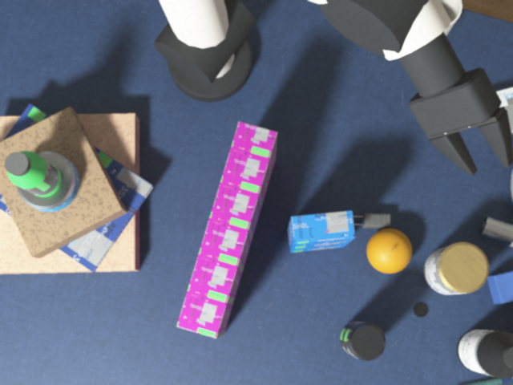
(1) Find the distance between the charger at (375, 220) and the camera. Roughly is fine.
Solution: Estimated at 1.2m.
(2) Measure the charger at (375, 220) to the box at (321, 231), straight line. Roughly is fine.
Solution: Estimated: 0.2m.
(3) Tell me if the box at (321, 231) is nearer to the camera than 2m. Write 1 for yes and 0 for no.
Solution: 1
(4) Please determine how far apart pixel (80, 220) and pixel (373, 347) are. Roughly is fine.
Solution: Estimated: 0.5m.
